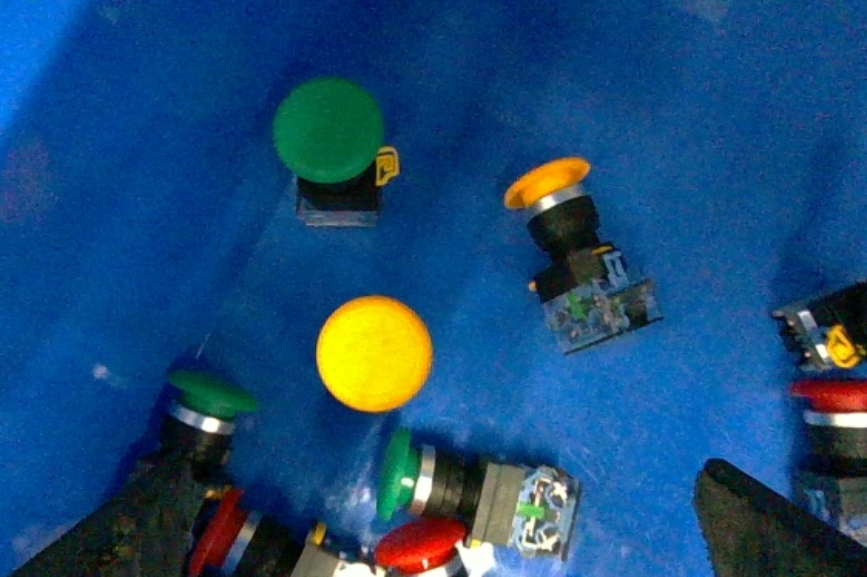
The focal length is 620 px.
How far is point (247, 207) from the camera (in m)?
0.246
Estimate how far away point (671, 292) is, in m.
0.279
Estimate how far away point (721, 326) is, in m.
0.278
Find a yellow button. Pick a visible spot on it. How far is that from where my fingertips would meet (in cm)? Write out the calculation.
Where the fingertips would meet: pixel (436, 468), depth ≈ 10.2 cm
Yellow button: pixel (374, 352), depth ≈ 20.0 cm
Ahead = object depth - fingertip depth = 20.0 - 10.2 = 9.8 cm
Right of the fingertips ≈ -1.2 cm
Down from the fingertips ≈ -1.7 cm
Distance = sqrt(ahead^2 + right^2 + down^2) = sqrt(9.8^2 + (-1.2)^2 + (-1.7)^2) = 10.0 cm
